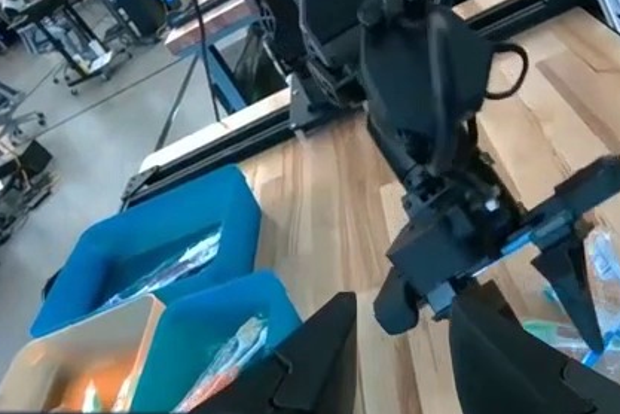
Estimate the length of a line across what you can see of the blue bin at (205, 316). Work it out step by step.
True span ≈ 14.2 cm
Edges: (140, 375), (283, 288)
Span in pixels = √((283 − 140)² + (375 − 288)²) = 167 px
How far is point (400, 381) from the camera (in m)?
0.373
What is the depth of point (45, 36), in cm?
536.7
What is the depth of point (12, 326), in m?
2.609
